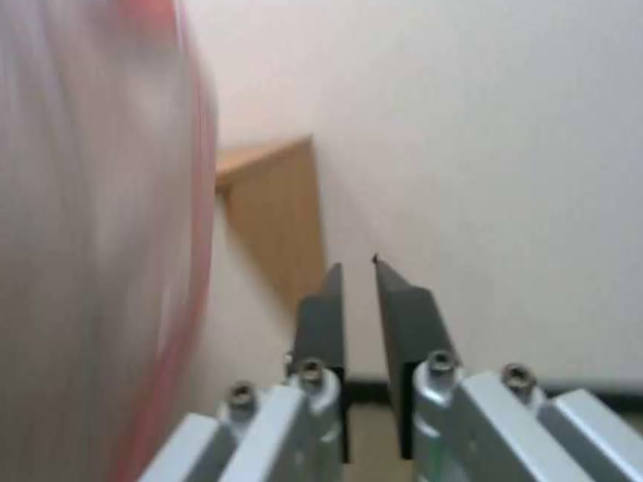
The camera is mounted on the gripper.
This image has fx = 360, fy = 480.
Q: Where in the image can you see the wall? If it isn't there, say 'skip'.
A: (497, 168)
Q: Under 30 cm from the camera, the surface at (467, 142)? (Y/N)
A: N.
